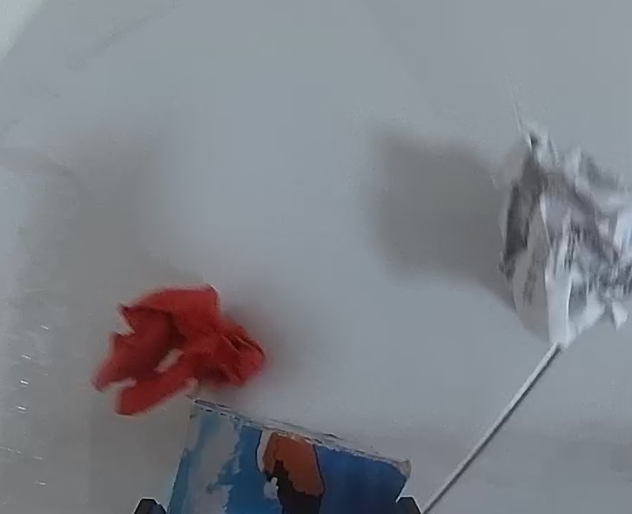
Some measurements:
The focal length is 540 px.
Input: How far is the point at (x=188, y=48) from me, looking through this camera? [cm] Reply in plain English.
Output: The point at (x=188, y=48) has a depth from the camera of 37.4 cm.
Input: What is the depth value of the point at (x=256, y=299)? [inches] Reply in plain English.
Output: The camera is separated from the point at (x=256, y=299) by 9.8 in.
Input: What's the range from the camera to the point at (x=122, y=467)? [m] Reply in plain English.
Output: Measured from the camera, the point at (x=122, y=467) is 0.253 m away.
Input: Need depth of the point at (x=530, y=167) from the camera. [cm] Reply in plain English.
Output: In camera coordinates, the point at (x=530, y=167) has a depth of 15.7 cm.
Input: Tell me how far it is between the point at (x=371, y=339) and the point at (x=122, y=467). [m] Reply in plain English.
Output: As the crow flies, the point at (x=371, y=339) to the point at (x=122, y=467) is 0.151 m.
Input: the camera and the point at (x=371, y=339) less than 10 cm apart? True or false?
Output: False.
